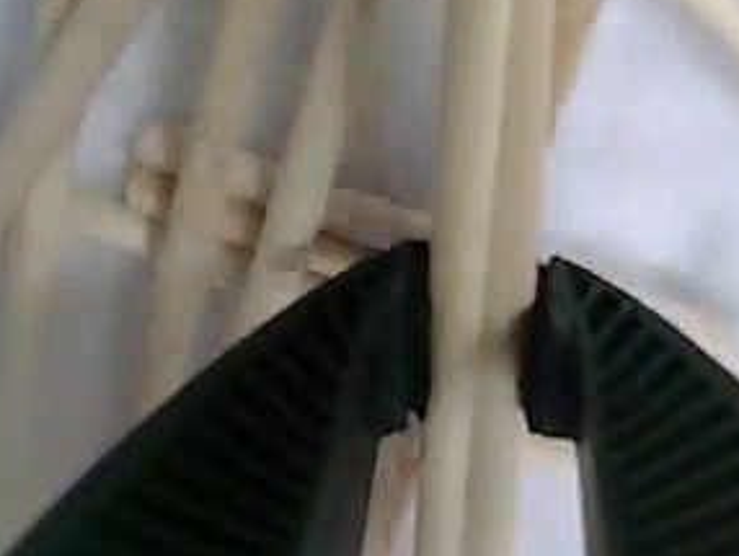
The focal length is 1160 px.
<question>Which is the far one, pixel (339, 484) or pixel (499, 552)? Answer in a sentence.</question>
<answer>Pixel (499, 552) is farther.</answer>
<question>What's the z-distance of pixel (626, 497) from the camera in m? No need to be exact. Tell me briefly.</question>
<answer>Around 0.10 m.</answer>
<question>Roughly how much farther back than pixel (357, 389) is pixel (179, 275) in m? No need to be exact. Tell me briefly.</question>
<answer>Close to 0.03 m.</answer>
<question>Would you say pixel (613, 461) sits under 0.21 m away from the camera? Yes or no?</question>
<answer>yes</answer>
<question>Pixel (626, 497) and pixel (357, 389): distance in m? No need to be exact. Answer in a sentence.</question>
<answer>I get 0.03 m.</answer>
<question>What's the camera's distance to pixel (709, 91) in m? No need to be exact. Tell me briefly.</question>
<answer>Looks like 0.12 m.</answer>
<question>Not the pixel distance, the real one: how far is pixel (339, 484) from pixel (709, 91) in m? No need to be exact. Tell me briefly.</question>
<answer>Around 0.06 m.</answer>
